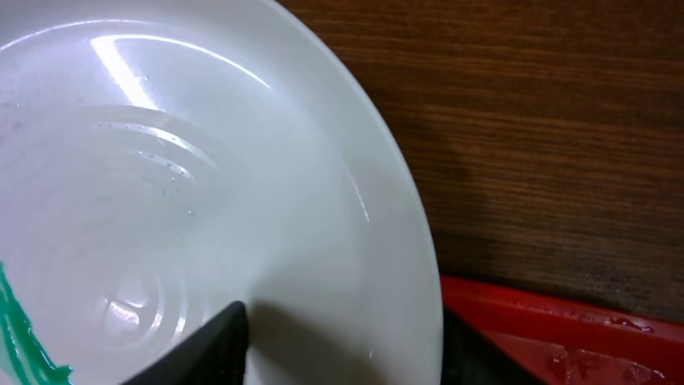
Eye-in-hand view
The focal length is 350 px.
Where does the white plate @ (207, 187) sit relative to the end effector, in its frame, along all three axes? Answer: left by 1.6 in, up by 1.1 in and forward by 1.0 in
